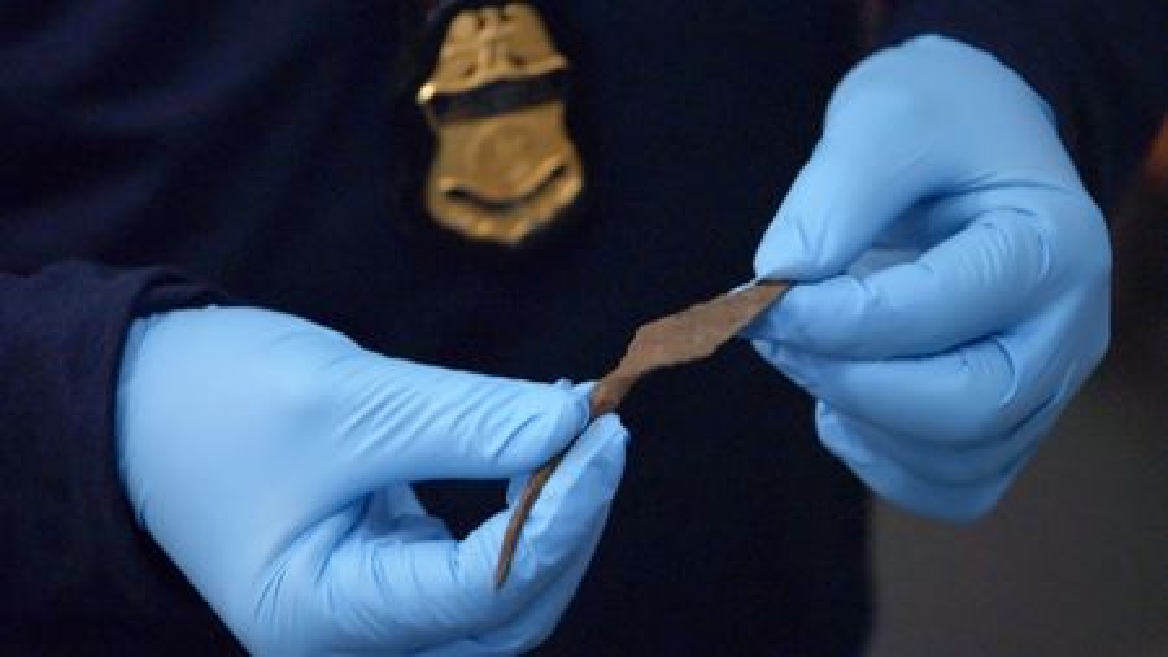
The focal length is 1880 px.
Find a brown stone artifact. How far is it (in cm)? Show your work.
Location: (644, 359)
Opposite edges: (497, 567), (769, 281)
Size in pixels = √((769 - 497)² + (567 - 281)²) = 395 px
Physical size ≈ 9.8 cm
Depth = focal length × physical size / size in pixels = 1880 × 9.8 / 395 = 46.6 cm
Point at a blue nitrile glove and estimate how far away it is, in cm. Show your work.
Location: (938, 276)
Opposite edges: (938, 37), (938, 515)
Size in pixels = 515 - 37 = 478 px
Physical size ≈ 13.5 cm
Depth = focal length × physical size / size in pixels = 1880 × 13.5 / 478 = 53.1 cm
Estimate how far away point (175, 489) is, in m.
0.472
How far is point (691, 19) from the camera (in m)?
0.547
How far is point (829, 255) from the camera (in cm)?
50.1
